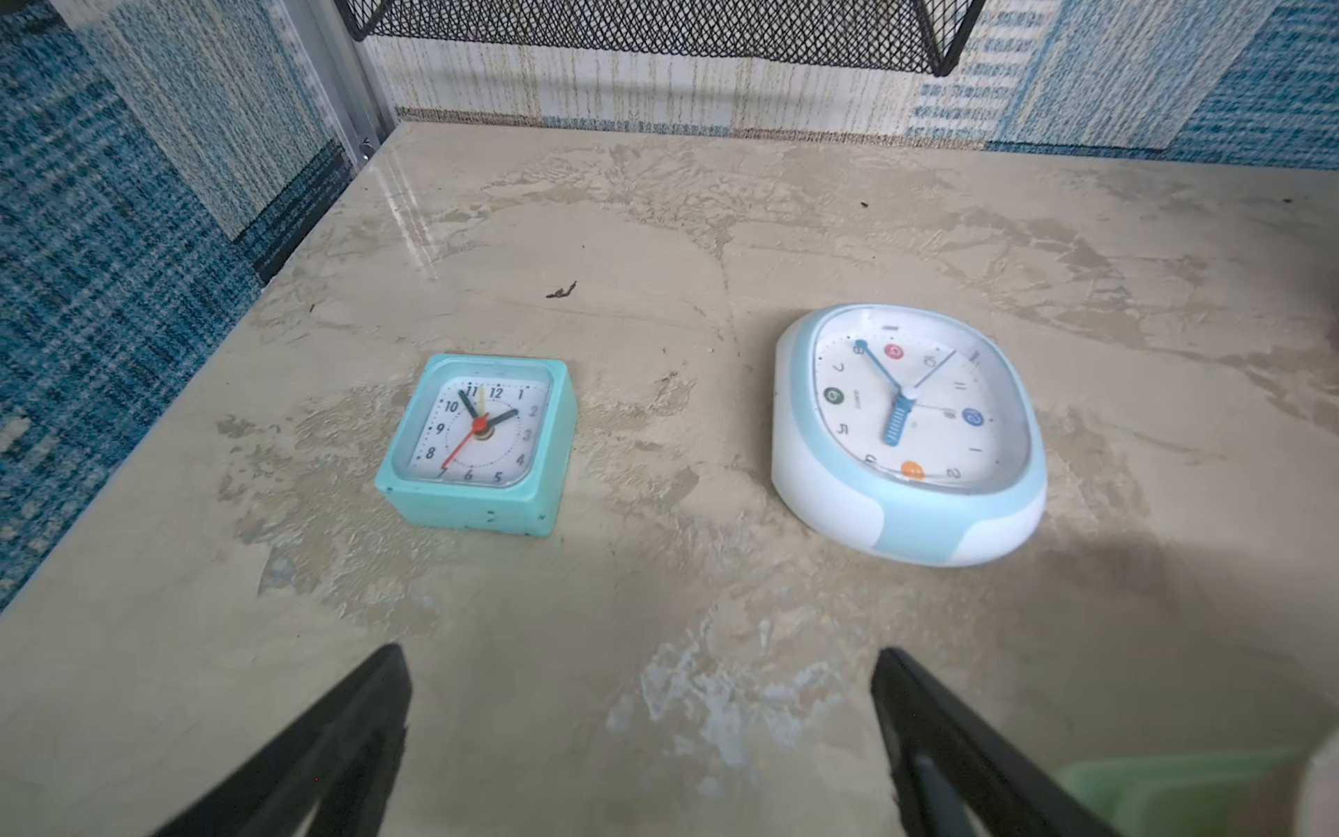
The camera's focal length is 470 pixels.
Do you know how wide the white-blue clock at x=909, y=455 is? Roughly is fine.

Approx. 9cm.

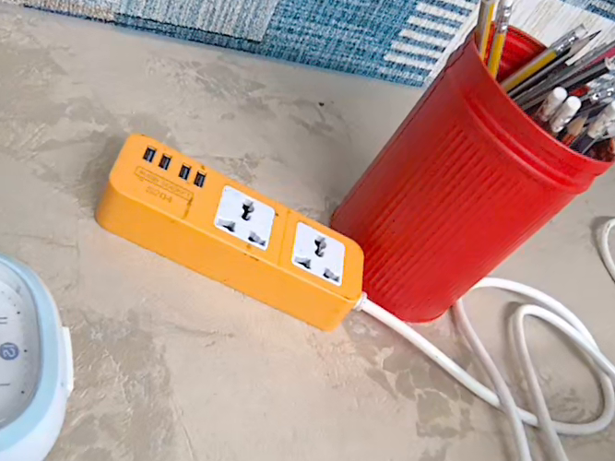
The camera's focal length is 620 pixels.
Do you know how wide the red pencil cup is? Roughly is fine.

Approx. 10cm.

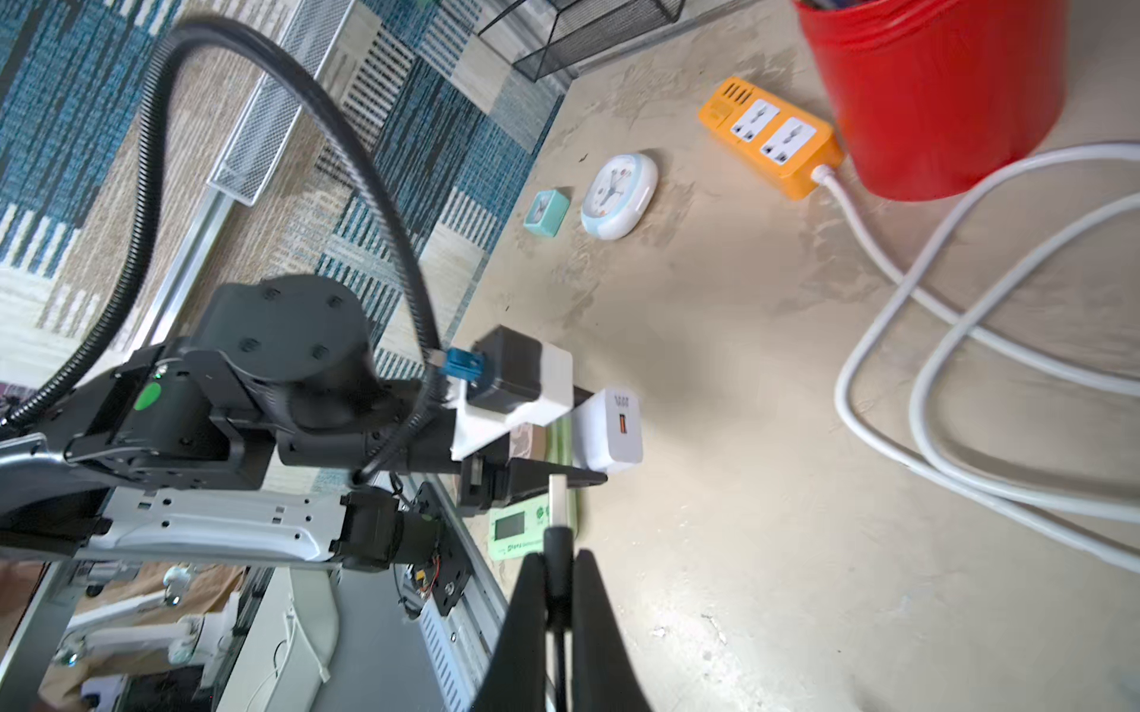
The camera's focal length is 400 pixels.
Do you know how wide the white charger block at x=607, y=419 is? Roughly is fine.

Approx. 5cm.

